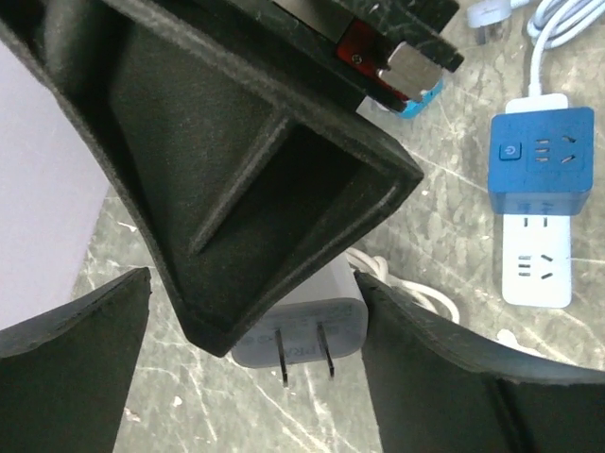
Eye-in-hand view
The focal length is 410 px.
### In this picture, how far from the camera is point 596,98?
Close to 36.1 centimeters.

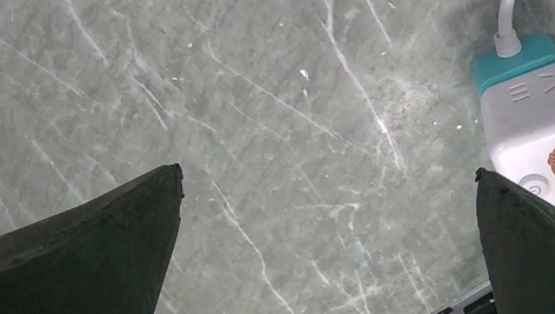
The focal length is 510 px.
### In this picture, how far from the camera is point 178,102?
Close to 34.3 centimeters.

